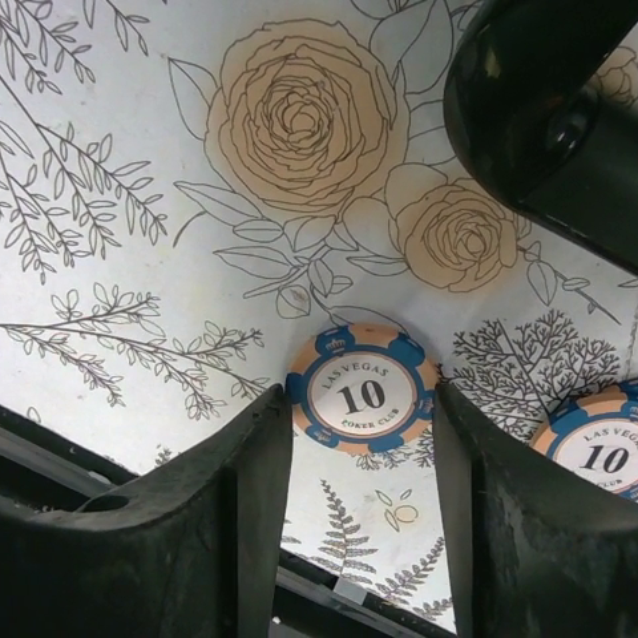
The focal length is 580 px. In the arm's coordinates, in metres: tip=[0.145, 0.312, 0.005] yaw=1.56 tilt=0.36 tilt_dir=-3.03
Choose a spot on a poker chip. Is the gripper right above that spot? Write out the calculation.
Poker chip: at (362, 378)
Spot straight below the gripper: (362, 396)
Error right in the picture ≈ 0.001 m
Error up in the picture ≈ 0.008 m
Picture right, in the arm's axes = (cos(yaw), sin(yaw)) = (cos(1.56), sin(1.56)) = (0.011, 1.000)
Picture up, in the arm's axes = (-sin(yaw), cos(yaw)) = (-1.000, 0.011)
Move = error right * picture right + error up * picture up = 0.001 * (0.011, 1.000) + 0.008 * (-1.000, 0.011) = (-0.008, 0.001) m
Target = tip + move = (0.145, 0.312) + (-0.008, 0.001) = (0.137, 0.313) m
Distance to move = sqrt((-0.008)^2 + 0.001^2) = 0.008 m
Lined up (within 0.02 m)? 0.008 < 0.02, so yes
